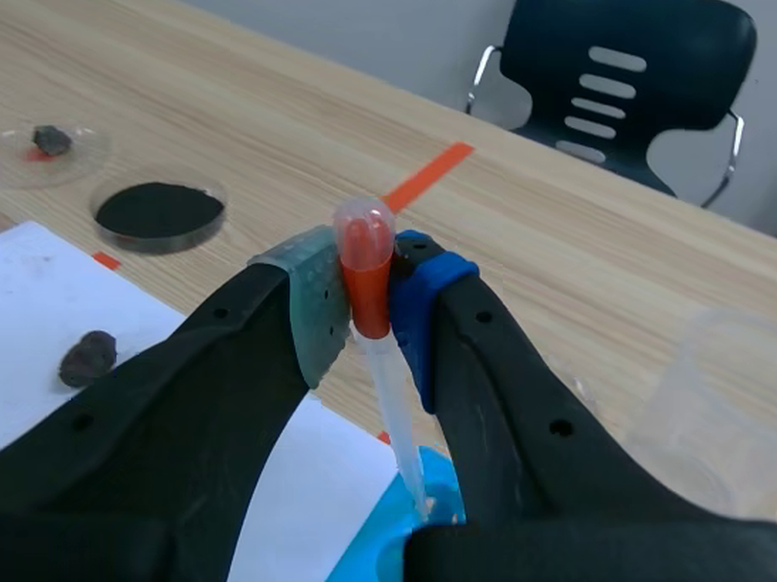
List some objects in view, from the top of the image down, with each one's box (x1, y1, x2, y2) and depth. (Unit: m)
- dark gray rock: [33, 125, 72, 156], 0.420 m
- petri dish with black powder: [91, 166, 227, 254], 0.394 m
- blue plastic object: [388, 230, 479, 413], 0.102 m
- dark gray rock: [58, 331, 116, 388], 0.276 m

